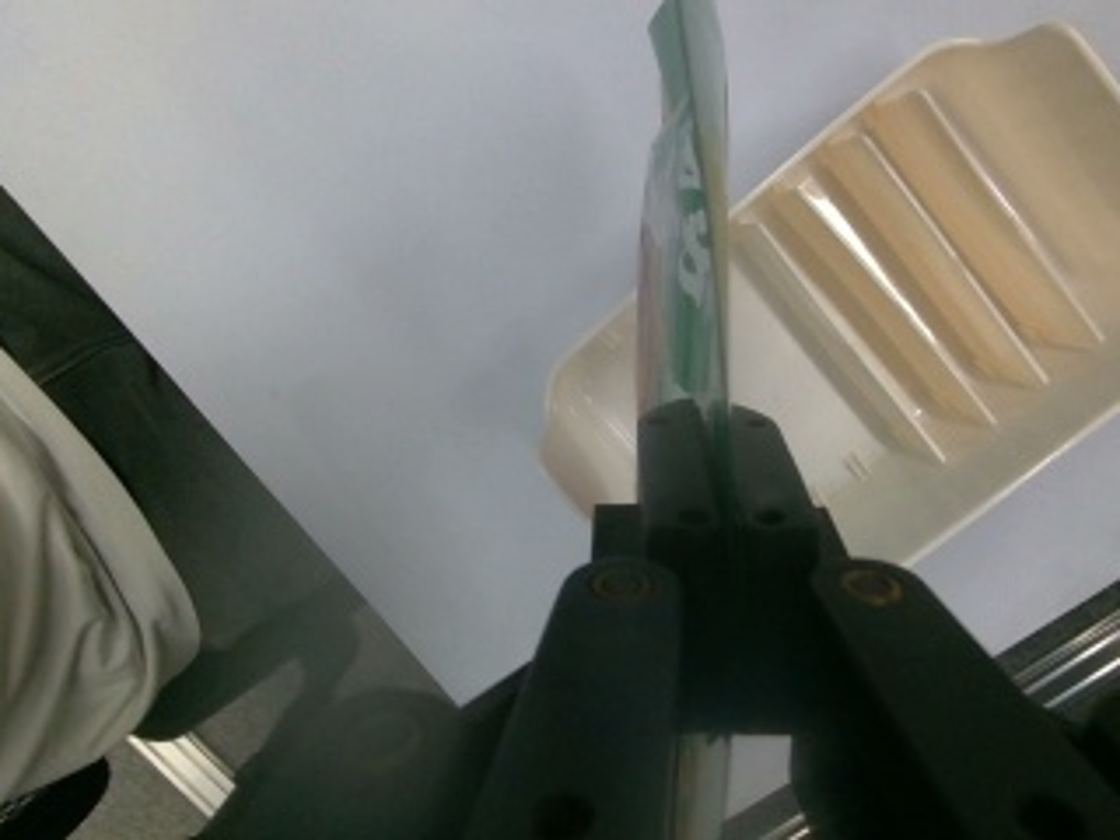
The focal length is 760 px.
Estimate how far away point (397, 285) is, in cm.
36.0
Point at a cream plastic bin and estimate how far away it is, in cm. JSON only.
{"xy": [985, 264], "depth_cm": 33.2}
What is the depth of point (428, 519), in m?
0.387
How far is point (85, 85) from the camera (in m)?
0.346
